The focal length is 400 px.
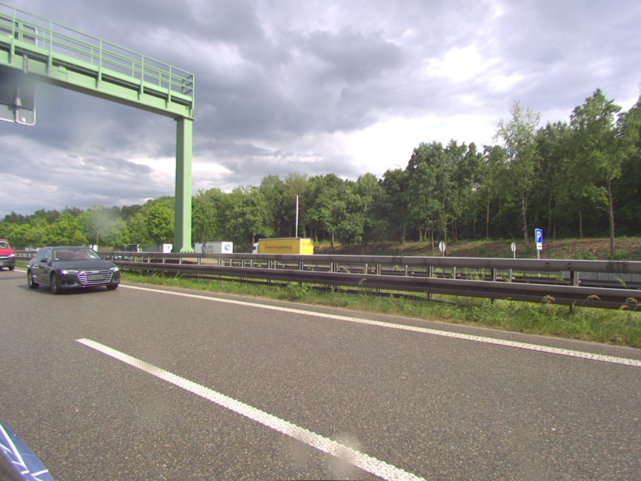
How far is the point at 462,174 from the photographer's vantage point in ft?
184

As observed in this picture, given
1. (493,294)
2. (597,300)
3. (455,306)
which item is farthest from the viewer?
(455,306)

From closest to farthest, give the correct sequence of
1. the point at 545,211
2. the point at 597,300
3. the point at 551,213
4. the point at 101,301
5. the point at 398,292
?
the point at 597,300, the point at 398,292, the point at 101,301, the point at 551,213, the point at 545,211

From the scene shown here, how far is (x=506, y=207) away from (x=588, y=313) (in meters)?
62.4

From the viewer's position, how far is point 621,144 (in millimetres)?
33483

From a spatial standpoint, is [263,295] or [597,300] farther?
[263,295]

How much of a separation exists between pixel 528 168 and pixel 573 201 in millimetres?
9689

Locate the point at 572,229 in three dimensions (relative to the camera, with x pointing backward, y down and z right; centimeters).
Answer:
(-5678, -150, 3607)

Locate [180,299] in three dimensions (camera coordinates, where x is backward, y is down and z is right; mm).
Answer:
(-10617, 1517, -3696)

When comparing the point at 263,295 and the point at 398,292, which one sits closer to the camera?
the point at 398,292

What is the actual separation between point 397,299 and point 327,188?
70491 mm

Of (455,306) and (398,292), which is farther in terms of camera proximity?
(398,292)

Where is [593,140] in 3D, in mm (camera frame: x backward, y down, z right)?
(-36542, -8925, 25119)

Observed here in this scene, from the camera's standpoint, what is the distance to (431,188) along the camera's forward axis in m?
53.3

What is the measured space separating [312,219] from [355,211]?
12.8 meters

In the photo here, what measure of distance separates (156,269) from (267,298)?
7.69 meters

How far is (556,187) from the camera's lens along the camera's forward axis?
4865 cm

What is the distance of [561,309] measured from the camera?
700 cm

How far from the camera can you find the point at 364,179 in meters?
62.4

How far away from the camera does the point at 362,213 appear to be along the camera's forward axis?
61966 millimetres

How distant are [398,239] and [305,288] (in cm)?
6046

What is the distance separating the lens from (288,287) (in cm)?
1040

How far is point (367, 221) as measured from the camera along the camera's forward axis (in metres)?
60.3
